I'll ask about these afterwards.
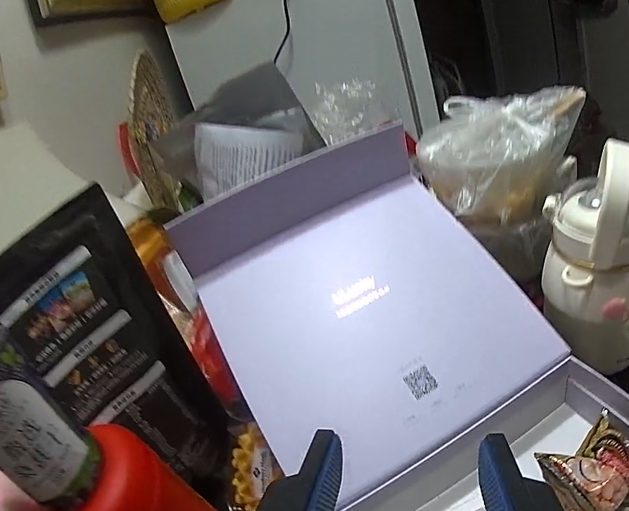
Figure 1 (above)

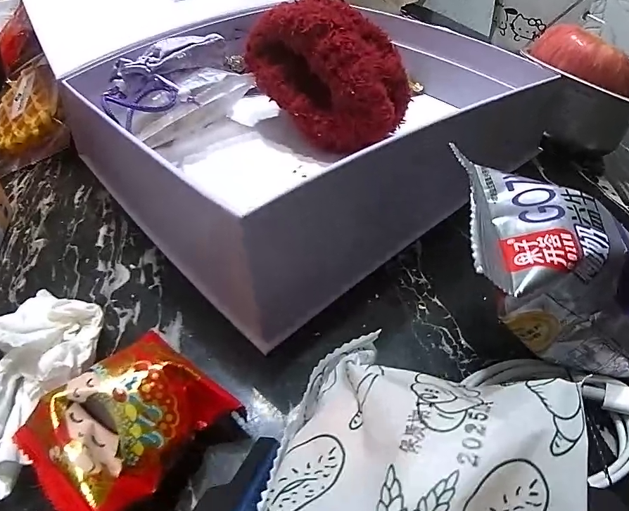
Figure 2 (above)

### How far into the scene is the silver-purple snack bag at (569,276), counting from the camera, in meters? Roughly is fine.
Approximately 0.09 m.

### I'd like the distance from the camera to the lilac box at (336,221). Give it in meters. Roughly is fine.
Its depth is about 0.14 m.

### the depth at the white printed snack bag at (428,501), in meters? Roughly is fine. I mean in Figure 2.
About 0.06 m from the camera.

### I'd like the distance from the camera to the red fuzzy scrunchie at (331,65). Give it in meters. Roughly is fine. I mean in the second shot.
Somewhere near 0.20 m.

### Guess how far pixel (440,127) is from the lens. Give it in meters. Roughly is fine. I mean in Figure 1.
The depth is 0.43 m.

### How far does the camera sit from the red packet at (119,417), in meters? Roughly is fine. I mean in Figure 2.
The camera is 0.10 m from the red packet at (119,417).

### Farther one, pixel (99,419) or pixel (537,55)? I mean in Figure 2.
Pixel (537,55) is more distant.

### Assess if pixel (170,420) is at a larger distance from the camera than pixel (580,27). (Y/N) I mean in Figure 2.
N.

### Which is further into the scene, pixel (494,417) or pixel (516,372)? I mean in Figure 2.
Looks like pixel (516,372).

